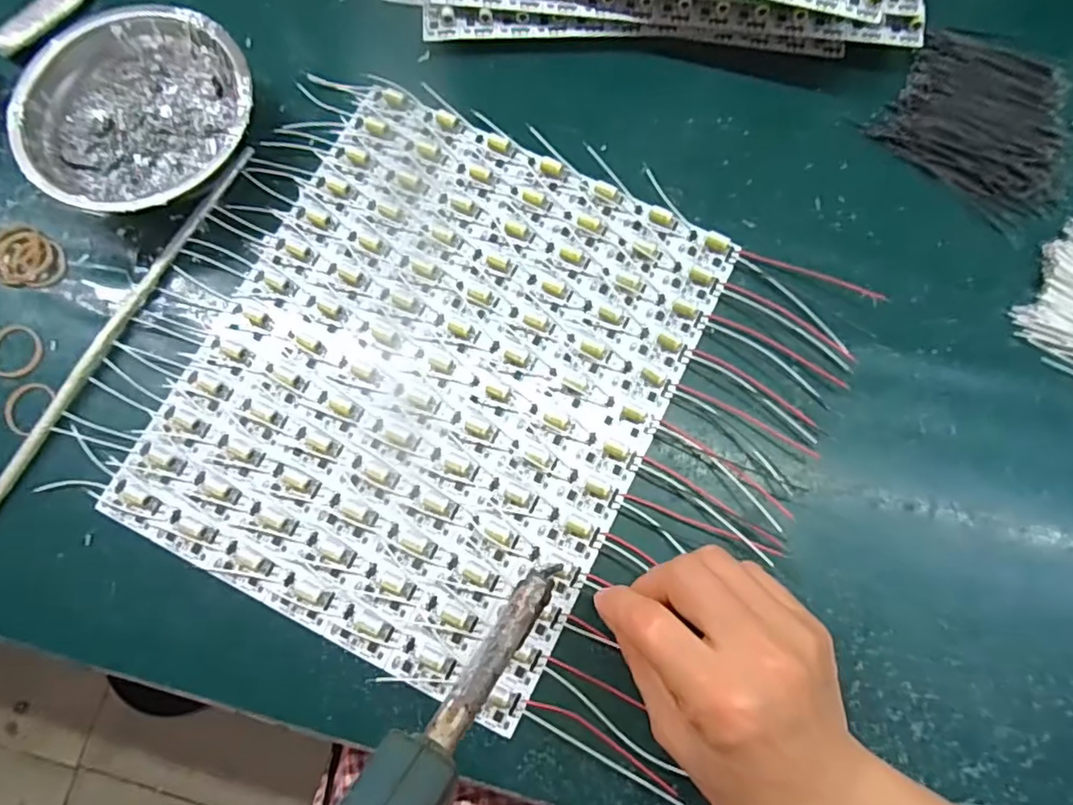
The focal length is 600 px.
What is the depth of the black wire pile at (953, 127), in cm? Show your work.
Opposite edges: (904, 82), (1064, 190)
True size ~ 11.6 cm
Apparent size = sqrt((1064 - 904)**2 + (190 - 82)**2) = 193 px
Distance = focal length * true size / apparent size = 600 * 11.6 / 193 = 36.1 cm
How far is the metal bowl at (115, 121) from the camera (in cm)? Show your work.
Opposite edges: (5, 110), (252, 110)
True size ~ 14.1 cm
Apparent size = 252 - 5 = 247 px
Distance = focal length * true size / apparent size = 600 * 14.1 / 247 = 34.3 cm
